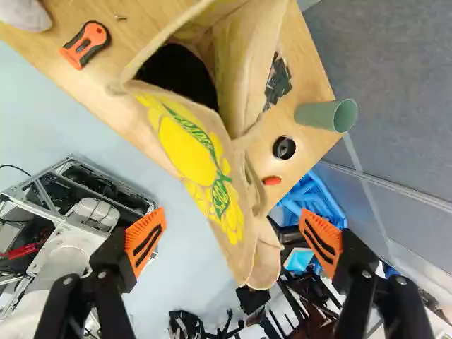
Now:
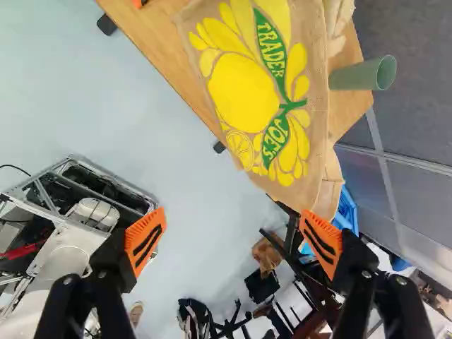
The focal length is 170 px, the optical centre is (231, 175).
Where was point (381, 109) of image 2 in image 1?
[356, 136]
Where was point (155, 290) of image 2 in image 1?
[145, 304]
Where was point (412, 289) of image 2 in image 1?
on the gripper
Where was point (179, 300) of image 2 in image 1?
[170, 312]
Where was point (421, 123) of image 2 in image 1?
[395, 153]
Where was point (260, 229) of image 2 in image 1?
hidden
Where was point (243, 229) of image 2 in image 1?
hidden
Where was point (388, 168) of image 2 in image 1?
[370, 188]
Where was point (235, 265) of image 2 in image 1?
[225, 276]
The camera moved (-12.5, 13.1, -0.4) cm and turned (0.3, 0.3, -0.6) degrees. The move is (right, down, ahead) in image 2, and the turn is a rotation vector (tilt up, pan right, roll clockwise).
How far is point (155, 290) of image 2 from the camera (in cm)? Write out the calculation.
Same point in image 1: (145, 304)
Lens distortion: small
Without the rotation = (145, 304) rotated by (-0.3, -0.3, 0.6) degrees = (142, 305)
Shift in y = 305 - 290 = 15 px
Pixels from centre = 305 - 175 = 130 px
Depth = (focal length * move down - pixels from centre * move ahead) / shift = (170 * 13.1 - 130 * (-0.4)) / 15 = (2227 - (-52)) / 15 = 2279 / 15 = 151.9 cm
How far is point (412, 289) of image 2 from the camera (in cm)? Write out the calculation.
Same point in image 1: it moves with the camera, so can't triangulate
Estimated depth ≈ 9.2 cm
